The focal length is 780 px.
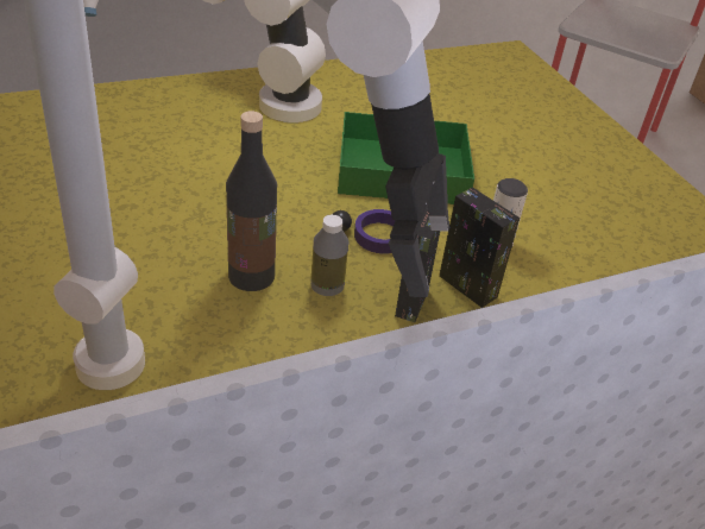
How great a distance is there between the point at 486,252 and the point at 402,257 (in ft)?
1.76

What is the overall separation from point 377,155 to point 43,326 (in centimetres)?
73.1

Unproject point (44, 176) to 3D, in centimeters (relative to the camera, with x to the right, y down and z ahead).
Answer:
(-56.3, -16.1, 145.5)

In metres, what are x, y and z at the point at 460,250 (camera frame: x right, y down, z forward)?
(0.176, -0.023, 1.267)

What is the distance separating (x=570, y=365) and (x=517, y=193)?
52.9cm

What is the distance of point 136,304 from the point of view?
4.029 feet

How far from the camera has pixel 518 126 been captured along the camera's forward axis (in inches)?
68.59

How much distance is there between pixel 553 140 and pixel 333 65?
0.56 meters

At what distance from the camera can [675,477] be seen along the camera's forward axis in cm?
118.6

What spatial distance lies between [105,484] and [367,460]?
261 millimetres

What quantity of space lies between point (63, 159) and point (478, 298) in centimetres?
68.8

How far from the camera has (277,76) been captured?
5.294 feet

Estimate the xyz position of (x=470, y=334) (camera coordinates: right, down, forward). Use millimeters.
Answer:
(109, 65, 724)

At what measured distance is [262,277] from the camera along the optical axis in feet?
4.13

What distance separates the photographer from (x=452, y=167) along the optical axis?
159.0 centimetres

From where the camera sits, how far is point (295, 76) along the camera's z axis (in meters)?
1.60

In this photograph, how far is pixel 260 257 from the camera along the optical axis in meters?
1.23

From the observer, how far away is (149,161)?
4.987 ft
